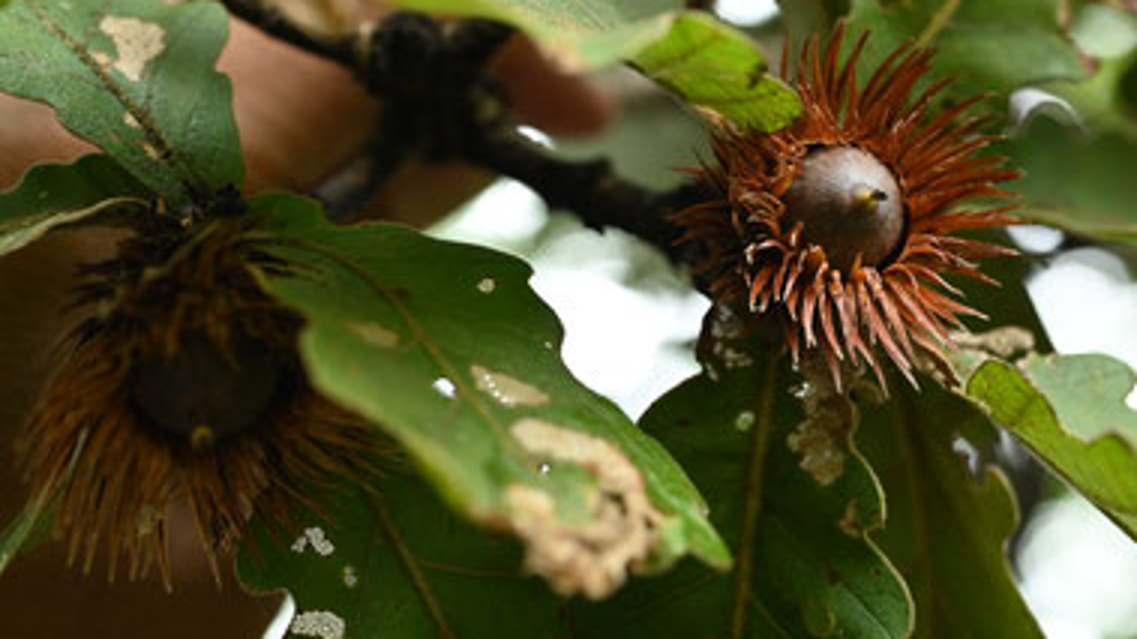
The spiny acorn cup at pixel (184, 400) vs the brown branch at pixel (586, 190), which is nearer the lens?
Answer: That's the spiny acorn cup.
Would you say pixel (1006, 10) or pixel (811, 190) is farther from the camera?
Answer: Pixel (1006, 10) is more distant.
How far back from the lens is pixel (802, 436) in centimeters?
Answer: Somewhere near 29 centimeters.
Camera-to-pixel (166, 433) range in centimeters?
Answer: Roughly 29 centimeters.
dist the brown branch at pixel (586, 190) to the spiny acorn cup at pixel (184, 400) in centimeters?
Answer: The distance is about 8 centimeters.
